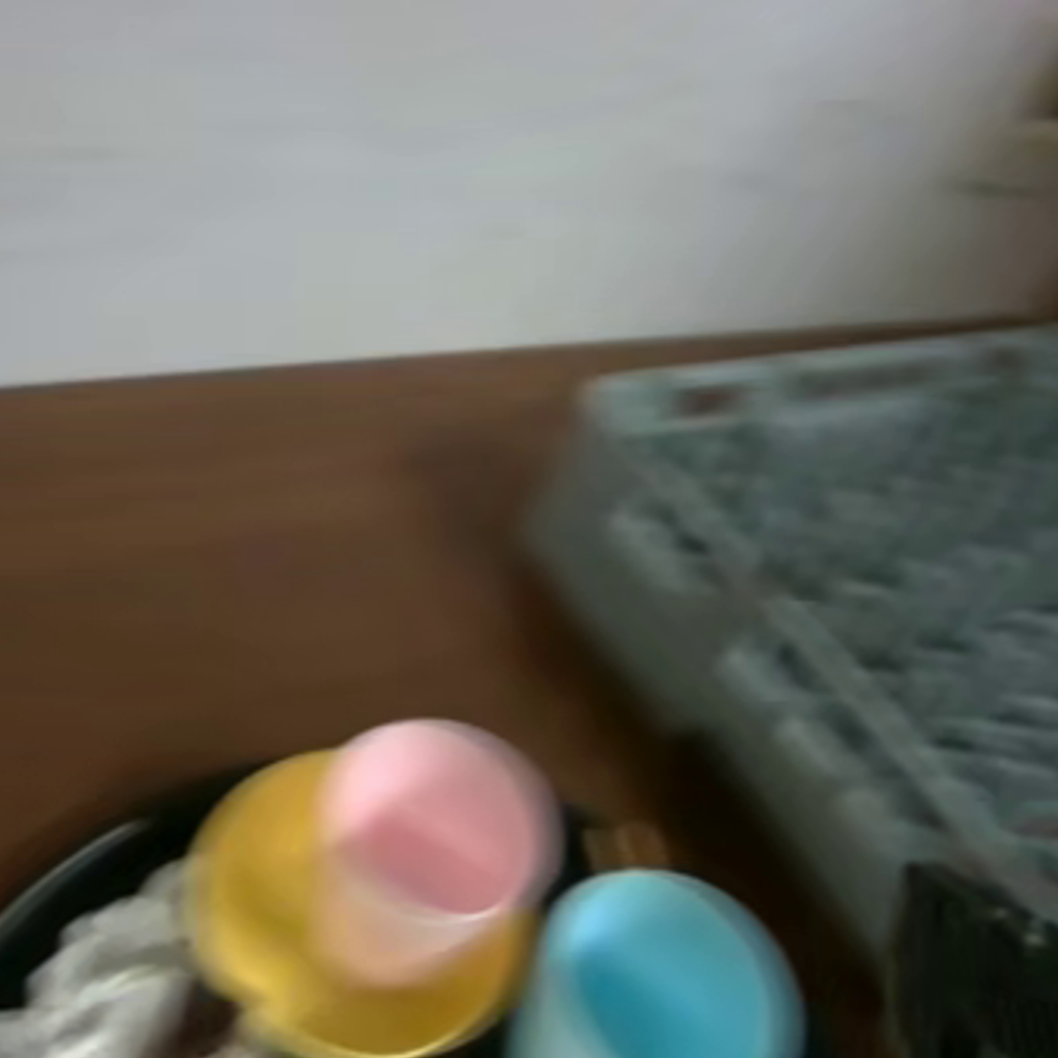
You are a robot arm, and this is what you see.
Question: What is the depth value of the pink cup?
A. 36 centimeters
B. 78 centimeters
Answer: A

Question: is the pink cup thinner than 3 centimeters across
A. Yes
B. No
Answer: B

